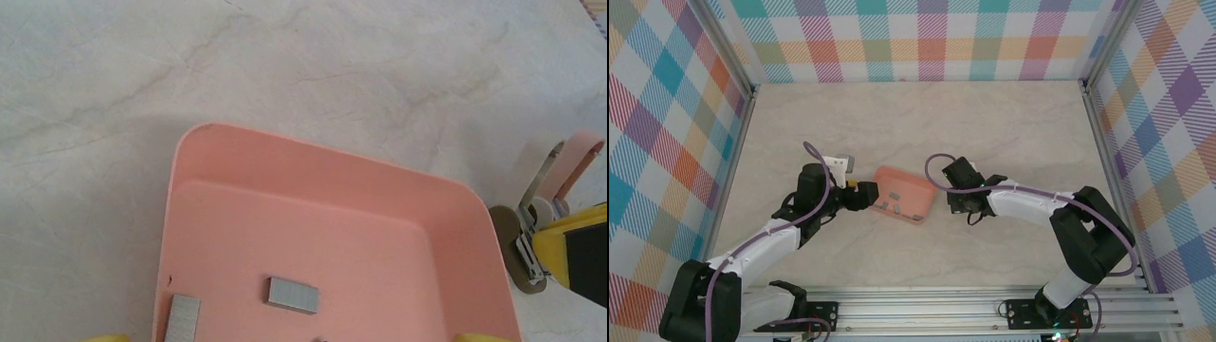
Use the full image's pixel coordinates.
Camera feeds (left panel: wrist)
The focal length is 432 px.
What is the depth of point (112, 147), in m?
0.208
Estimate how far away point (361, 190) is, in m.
0.241
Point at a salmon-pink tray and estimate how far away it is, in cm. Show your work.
Position in the image: (306, 167)
Endpoints: (158, 286), (516, 315)
Size in the image = sqrt((516 - 158)^2 + (315 - 286)^2) = 359 px
True size ≈ 18.1 cm
Distance = focal length * true size / size in the image = 432 * 18.1 / 359 = 21.8 cm
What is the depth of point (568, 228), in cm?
25.5
